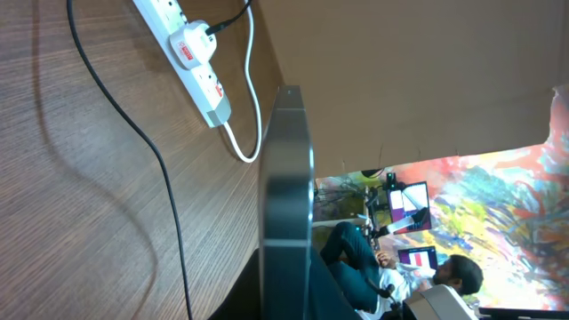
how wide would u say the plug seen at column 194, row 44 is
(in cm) 5.4 centimetres
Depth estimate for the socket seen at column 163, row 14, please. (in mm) 359 millimetres
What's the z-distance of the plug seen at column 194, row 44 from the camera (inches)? 14.3 inches
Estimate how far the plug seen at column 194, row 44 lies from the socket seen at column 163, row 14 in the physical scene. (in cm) 5.4 centimetres
